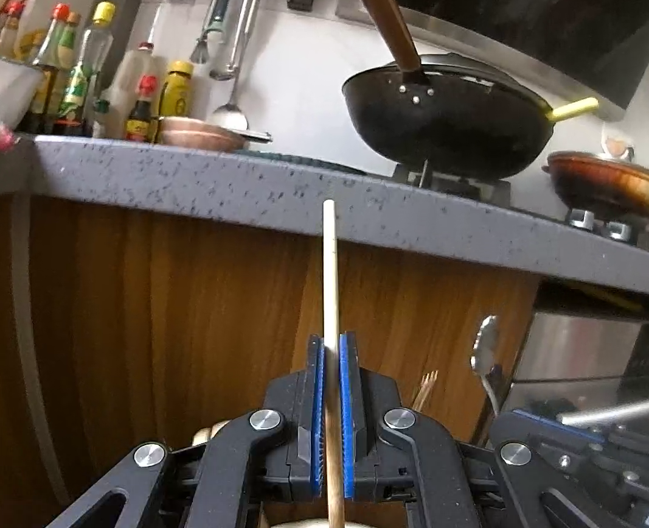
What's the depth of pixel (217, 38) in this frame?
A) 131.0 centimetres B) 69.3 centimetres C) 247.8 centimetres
B) 69.3 centimetres
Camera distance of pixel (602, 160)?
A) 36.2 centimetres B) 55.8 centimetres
B) 55.8 centimetres
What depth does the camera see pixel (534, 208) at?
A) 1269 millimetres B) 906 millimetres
B) 906 millimetres
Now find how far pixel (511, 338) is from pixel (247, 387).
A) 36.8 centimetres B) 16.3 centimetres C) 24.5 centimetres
C) 24.5 centimetres
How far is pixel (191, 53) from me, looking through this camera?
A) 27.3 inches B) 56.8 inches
A) 27.3 inches
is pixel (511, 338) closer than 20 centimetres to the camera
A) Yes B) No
B) No
